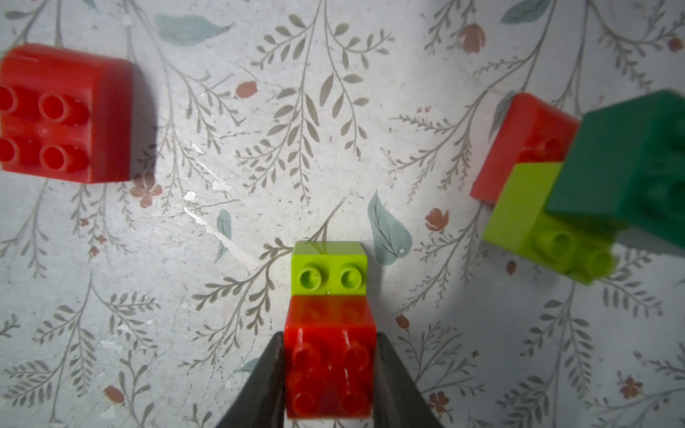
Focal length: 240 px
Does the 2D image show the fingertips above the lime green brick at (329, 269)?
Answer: No.
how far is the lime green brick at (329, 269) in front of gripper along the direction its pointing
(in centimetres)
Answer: About 1.7 cm.
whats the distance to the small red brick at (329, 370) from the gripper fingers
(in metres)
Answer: About 0.011 m.
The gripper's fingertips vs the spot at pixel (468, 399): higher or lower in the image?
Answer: Higher.
